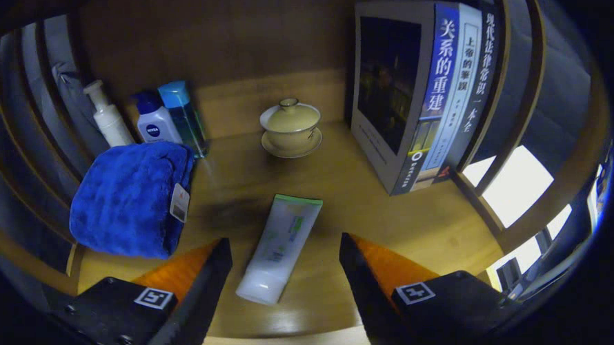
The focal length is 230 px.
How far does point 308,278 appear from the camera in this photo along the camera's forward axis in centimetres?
23.2

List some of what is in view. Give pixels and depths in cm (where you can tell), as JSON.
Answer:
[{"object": "clear blue bottle", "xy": [184, 116]}, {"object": "blue cap", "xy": [147, 102], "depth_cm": 28.7}, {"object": "folded blue towel", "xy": [130, 200], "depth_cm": 23.4}, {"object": "saucer", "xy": [292, 153], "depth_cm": 37.1}, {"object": "wooden countertop", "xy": [334, 193], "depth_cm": 32.5}, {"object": "white pump bottle", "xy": [107, 116], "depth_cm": 27.5}]

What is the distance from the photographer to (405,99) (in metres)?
0.217

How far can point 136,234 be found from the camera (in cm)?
20.4

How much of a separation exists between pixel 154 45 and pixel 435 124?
1.423 feet

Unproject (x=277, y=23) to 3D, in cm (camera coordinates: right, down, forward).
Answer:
(-4.0, -27.1, 28.3)

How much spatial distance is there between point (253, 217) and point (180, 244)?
0.113 m

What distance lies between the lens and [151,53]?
26.2cm

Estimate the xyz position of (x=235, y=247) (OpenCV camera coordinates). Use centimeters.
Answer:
(-8.8, 11.2, 26.3)

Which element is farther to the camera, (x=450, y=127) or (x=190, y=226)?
(x=190, y=226)

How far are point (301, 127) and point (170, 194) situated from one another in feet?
0.724

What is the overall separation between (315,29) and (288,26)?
0.155 feet

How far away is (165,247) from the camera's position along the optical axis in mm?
218

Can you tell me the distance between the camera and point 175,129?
329 millimetres

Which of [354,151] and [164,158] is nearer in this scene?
[164,158]

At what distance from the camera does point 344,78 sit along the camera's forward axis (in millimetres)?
386

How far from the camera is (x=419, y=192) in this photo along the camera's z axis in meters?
0.312
